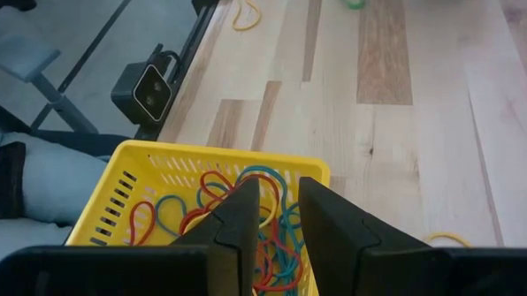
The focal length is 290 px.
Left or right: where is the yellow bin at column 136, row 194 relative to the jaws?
For the yellow bin at column 136, row 194, it's left.
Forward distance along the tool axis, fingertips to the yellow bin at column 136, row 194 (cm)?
9.5 cm or so.
